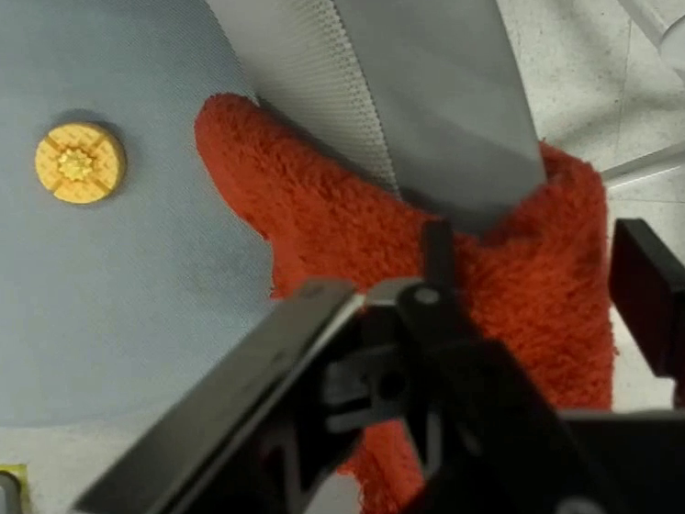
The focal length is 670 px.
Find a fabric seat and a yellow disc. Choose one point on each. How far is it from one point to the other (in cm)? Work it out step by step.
Fabric seat: at (20, 276), depth: about 62.7 cm
Yellow disc: at (80, 163), depth: about 59.3 cm
Difference across the image: about 12.7 cm
Depth difference = 62.7 - 59.3 = 3.4 cm
Total distance = sqrt(difference across the image^2 + depth difference^2) = sqrt(12.7^2 + 3.4^2) = 13.1 cm
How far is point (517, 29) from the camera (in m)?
1.032
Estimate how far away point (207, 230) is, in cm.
63.3
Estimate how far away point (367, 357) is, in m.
0.116
